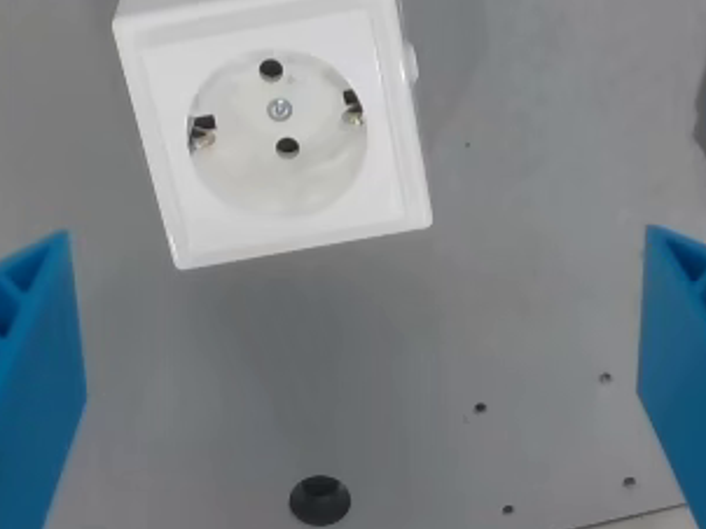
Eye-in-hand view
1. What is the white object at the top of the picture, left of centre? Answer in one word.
Socket
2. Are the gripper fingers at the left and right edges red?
No, they are blue
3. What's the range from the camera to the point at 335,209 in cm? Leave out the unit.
32.4
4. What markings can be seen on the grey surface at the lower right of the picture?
Small dark round holes
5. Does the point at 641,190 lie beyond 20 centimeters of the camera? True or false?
true
